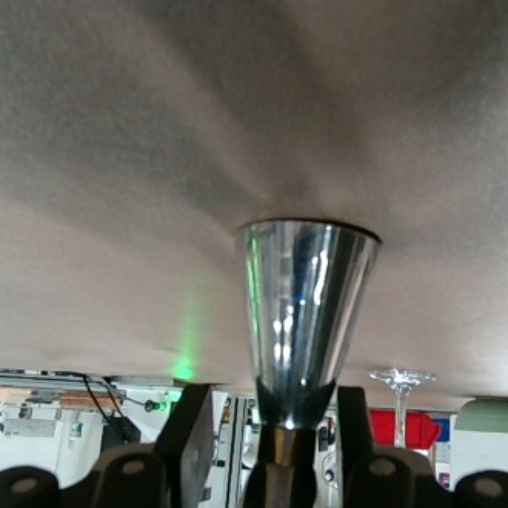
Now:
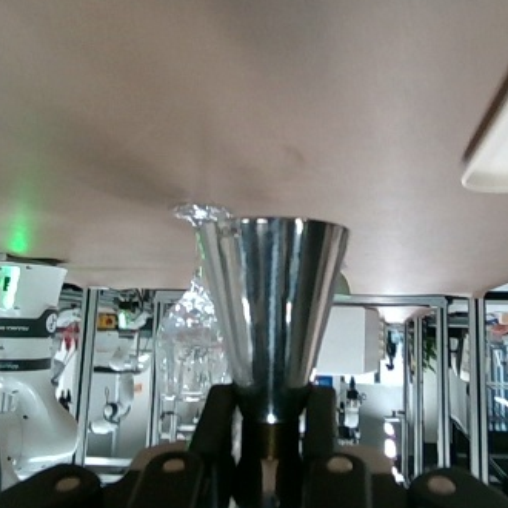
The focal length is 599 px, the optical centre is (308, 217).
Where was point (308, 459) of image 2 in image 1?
on the gripper
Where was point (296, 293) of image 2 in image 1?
moved
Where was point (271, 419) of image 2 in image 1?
moved
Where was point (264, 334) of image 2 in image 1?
moved
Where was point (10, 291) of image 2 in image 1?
hidden
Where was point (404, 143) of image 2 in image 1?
out of view
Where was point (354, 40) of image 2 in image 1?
out of view
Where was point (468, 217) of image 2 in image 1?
out of view
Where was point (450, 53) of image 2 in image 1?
out of view
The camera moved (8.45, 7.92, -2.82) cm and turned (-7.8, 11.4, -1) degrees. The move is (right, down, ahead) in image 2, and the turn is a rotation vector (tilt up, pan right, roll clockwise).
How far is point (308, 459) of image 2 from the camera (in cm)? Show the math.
In image 1: it moves with the camera, so can't triangulate
Depth by eye: about 12.5 cm
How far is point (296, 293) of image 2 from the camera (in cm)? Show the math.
In image 1: it moved, so can't triangulate
Depth by eye: about 14.2 cm
